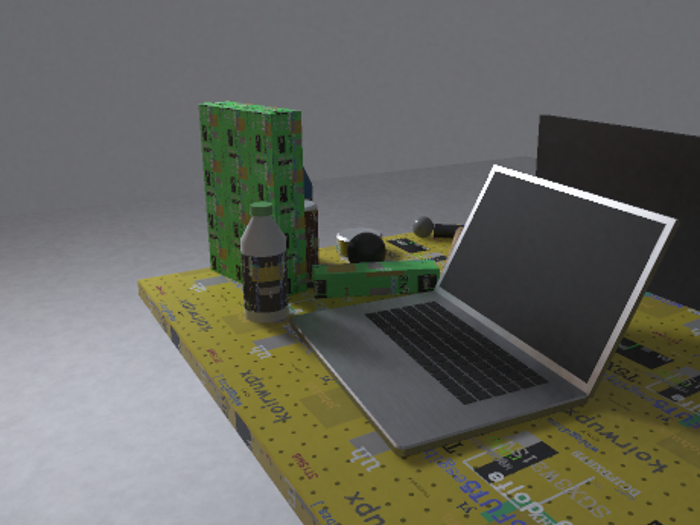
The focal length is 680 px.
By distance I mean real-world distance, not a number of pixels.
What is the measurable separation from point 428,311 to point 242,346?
0.256 metres

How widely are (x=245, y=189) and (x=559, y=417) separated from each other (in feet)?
1.864

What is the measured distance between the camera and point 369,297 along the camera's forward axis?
3.387 ft

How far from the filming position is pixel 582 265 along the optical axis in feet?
2.579

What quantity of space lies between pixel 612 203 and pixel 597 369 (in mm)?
199

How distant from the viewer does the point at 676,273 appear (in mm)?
1217

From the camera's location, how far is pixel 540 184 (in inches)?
35.21

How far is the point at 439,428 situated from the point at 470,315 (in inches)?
11.24

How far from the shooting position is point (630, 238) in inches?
29.05

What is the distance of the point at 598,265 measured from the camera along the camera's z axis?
0.764m

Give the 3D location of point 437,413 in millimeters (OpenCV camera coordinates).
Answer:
(90, 155, 696)

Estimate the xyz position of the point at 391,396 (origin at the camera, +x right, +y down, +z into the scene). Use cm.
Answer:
(4.5, 14.3, 73.0)

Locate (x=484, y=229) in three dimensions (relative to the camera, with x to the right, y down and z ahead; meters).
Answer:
(0.195, -0.048, 0.966)

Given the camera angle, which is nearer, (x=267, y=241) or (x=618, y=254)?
(x=618, y=254)

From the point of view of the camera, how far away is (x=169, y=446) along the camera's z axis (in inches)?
86.83

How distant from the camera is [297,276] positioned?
104.4 centimetres

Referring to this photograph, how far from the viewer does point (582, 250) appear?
2.604 ft

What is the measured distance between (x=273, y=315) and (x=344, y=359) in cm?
17.4

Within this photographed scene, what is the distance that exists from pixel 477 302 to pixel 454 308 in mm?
41
